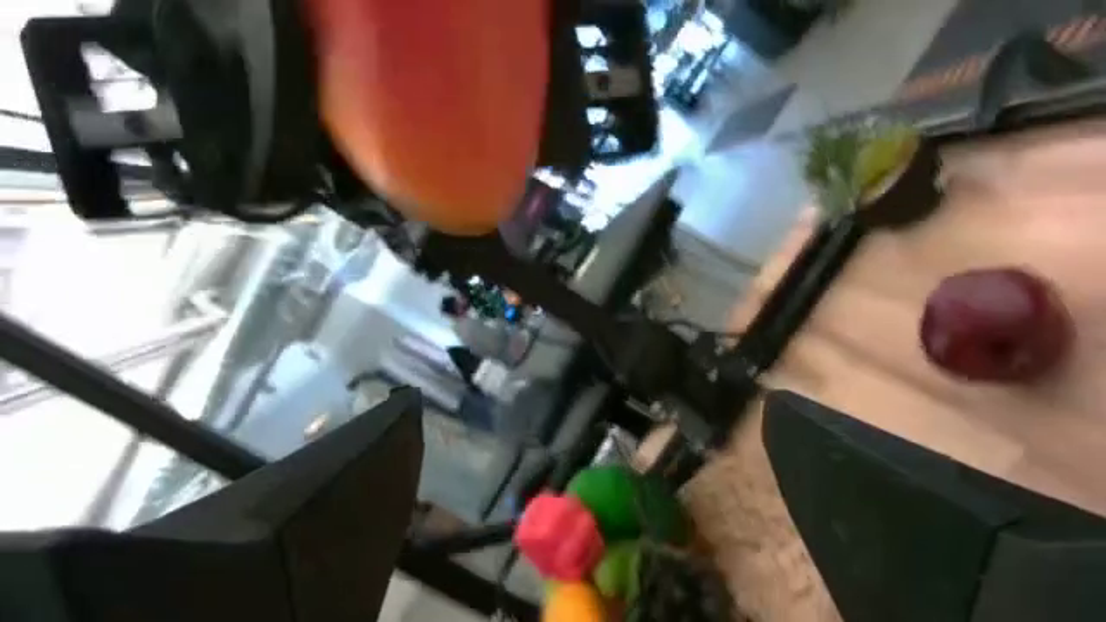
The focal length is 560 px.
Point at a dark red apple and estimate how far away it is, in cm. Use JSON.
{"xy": [996, 318], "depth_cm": 33.2}
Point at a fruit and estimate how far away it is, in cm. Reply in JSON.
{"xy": [584, 598], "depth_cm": 43.8}
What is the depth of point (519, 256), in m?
0.606
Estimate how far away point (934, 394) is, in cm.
42.7
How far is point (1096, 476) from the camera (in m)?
0.303
